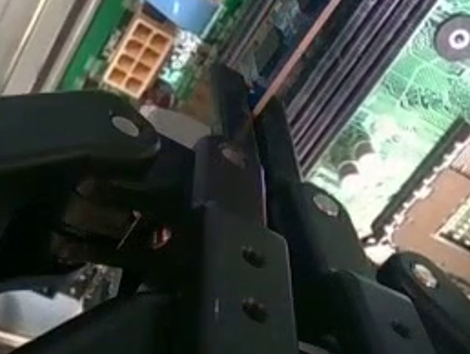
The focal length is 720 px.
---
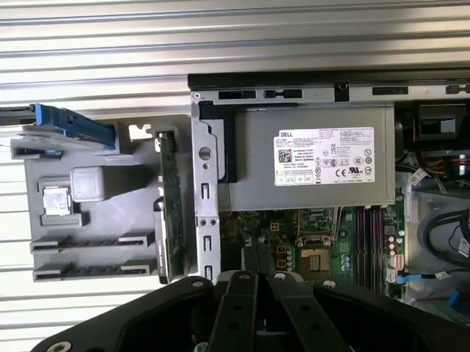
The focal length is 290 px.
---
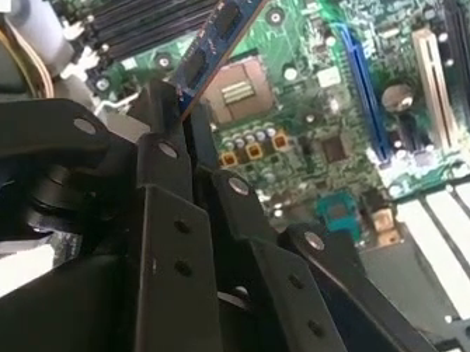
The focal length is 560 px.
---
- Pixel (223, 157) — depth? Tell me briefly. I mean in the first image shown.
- Looking through the camera, pixel (223, 157) is about 12 cm away.
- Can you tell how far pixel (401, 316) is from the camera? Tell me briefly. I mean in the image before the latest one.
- The z-distance from the camera to pixel (401, 316) is 9 cm.
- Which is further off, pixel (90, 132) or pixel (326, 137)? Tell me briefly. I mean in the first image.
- Comparing pixel (90, 132) with pixel (326, 137), the object at greater depth is pixel (326, 137).
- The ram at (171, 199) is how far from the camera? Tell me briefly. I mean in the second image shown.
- The distance from the camera to the ram at (171, 199) is 31 cm.
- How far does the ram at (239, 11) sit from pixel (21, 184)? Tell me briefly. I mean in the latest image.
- The 3D distance between pixel (21, 184) and the ram at (239, 11) comes to 7 cm.
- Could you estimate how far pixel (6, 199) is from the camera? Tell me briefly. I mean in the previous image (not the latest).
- The camera sees pixel (6, 199) at a depth of 38 cm.
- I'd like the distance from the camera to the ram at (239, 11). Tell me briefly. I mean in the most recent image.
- The distance from the camera to the ram at (239, 11) is 14 cm.
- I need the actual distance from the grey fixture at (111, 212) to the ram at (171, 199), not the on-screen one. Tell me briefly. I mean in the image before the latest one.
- The distance of the grey fixture at (111, 212) from the ram at (171, 199) is about 11 cm.
